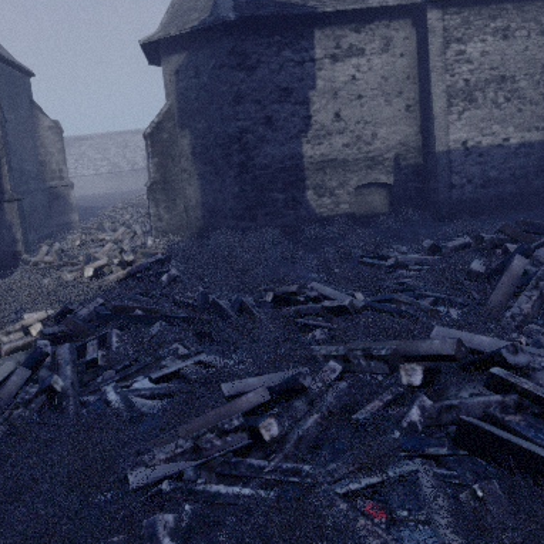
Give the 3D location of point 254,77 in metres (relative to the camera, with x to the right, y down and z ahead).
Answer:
(-0.59, -6.29, 13.97)

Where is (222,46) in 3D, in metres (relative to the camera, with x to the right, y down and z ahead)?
(-1.60, -7.35, 13.83)

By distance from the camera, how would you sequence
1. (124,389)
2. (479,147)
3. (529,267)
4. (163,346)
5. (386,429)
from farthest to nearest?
1. (479,147)
2. (529,267)
3. (163,346)
4. (124,389)
5. (386,429)

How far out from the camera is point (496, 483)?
3.61 meters

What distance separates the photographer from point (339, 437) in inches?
174

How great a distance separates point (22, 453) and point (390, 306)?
5.52m

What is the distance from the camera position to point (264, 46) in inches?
543

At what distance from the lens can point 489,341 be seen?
18.1ft

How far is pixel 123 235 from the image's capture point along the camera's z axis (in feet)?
50.9

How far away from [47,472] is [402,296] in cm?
585

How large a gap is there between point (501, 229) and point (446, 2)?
831 centimetres

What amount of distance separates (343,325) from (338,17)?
11474mm

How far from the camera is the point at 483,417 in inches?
175

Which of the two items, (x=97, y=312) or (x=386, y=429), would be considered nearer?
(x=386, y=429)

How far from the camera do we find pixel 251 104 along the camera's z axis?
46.5ft

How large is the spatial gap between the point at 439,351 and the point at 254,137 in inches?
430

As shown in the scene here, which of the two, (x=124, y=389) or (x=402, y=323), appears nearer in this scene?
(x=124, y=389)

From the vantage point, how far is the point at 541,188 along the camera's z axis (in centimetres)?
1589

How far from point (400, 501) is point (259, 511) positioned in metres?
1.09

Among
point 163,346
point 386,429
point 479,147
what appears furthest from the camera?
point 479,147

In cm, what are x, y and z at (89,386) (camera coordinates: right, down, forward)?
(-237, 144, 586)

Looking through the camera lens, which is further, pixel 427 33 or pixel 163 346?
pixel 427 33

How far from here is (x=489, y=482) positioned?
3.61 meters
